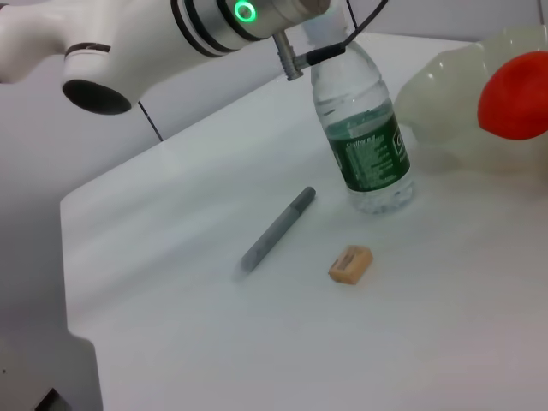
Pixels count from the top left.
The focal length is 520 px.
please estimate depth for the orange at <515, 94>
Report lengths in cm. 43.4 cm.
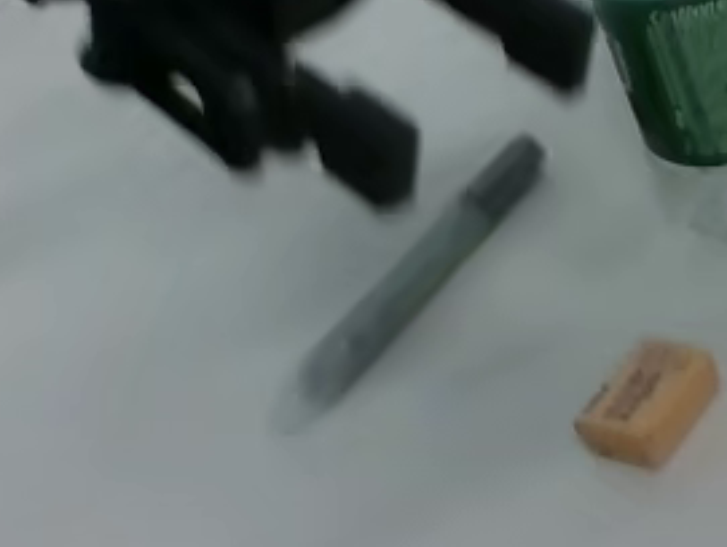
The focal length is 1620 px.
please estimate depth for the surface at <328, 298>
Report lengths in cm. 50.9 cm.
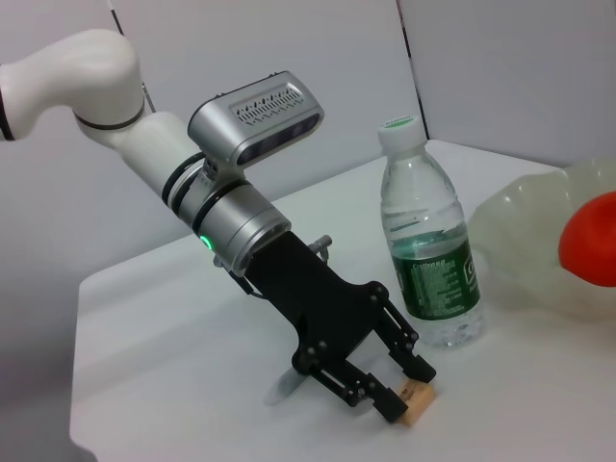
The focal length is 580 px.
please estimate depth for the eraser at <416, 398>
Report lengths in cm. 40.0 cm.
